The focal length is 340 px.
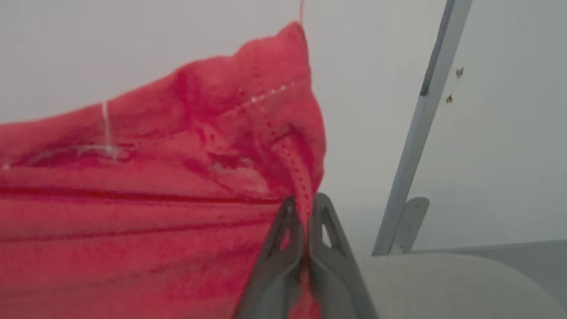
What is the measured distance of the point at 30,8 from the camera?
0.919 ft

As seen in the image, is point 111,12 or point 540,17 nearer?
point 111,12

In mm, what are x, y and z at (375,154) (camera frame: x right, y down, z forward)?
(119, -6, 427)

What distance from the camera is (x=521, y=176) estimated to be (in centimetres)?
56.4

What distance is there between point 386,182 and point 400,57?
7.08 inches

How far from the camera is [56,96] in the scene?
32.9 cm

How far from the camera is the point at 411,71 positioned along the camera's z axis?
363mm

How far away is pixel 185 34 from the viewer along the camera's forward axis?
1.017 ft

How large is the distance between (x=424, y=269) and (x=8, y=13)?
44.7 centimetres

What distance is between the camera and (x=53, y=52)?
0.997ft

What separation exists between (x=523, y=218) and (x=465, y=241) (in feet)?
0.396

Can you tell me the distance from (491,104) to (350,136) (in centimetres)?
23.0

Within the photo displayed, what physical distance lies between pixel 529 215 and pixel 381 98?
487mm

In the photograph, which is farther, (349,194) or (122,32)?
(349,194)

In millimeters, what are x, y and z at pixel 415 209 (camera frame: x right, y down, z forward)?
(229, 87, 573)

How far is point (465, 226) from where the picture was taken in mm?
628

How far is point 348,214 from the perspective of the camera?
1.608ft

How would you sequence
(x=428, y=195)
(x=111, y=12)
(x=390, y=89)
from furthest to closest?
(x=428, y=195) > (x=390, y=89) > (x=111, y=12)

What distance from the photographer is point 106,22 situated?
29.5 centimetres

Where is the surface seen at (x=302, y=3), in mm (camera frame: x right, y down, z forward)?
(18, -146, 306)

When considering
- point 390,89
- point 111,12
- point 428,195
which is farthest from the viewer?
point 428,195

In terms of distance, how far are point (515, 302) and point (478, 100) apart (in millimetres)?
269

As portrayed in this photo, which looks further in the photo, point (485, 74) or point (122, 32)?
point (485, 74)
